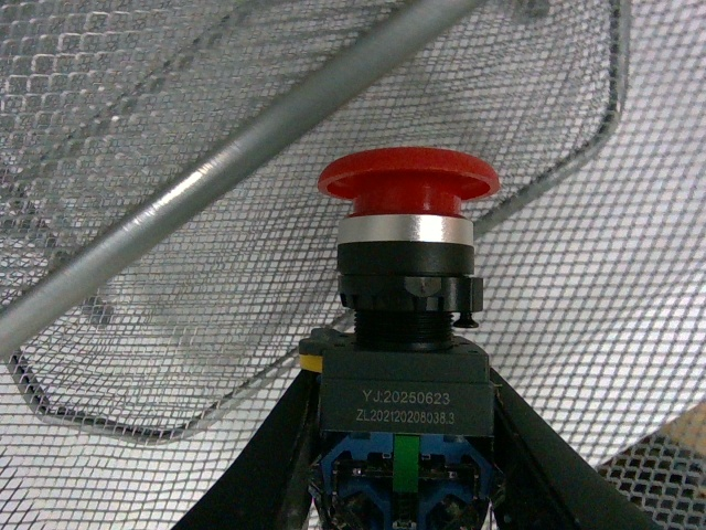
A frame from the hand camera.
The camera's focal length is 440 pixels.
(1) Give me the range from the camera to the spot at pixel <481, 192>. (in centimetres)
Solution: 8.7 centimetres.
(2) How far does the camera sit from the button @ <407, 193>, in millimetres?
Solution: 81 millimetres.
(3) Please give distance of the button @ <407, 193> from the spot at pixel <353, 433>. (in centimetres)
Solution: 4.5 centimetres.
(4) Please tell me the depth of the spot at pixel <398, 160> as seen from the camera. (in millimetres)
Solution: 77 millimetres.
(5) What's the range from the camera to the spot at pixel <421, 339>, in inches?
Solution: 3.2 inches.
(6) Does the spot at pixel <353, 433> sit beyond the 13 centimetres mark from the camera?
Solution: No.
